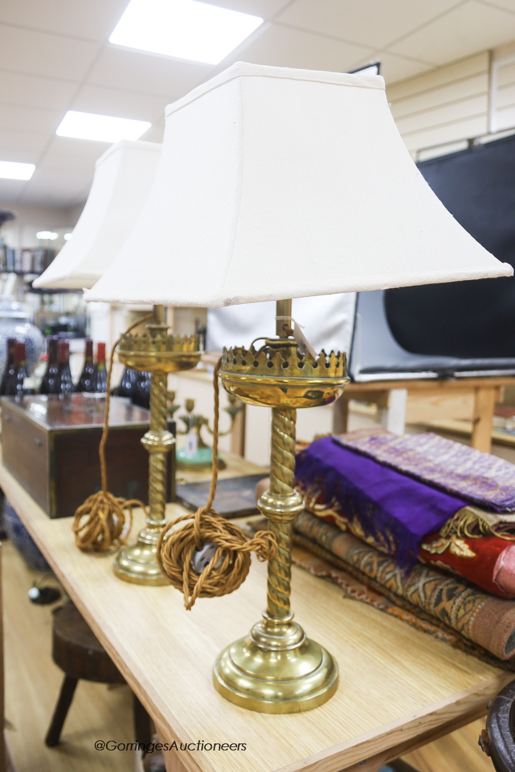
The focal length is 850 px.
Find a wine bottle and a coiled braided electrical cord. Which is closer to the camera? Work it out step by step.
Wine bottle: at (50, 367), depth ≈ 234.4 cm
Coiled braided electrical cord: at (208, 536), depth ≈ 98.3 cm
Comparison: 98.3 < 234.4
Closer to the camera: coiled braided electrical cord
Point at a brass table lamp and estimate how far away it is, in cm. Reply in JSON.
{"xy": [278, 637], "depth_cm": 98.4}
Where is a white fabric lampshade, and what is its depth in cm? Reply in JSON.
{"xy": [106, 215], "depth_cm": 127.1}
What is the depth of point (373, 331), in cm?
198.0
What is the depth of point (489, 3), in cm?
307.3
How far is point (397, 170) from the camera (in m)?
0.87
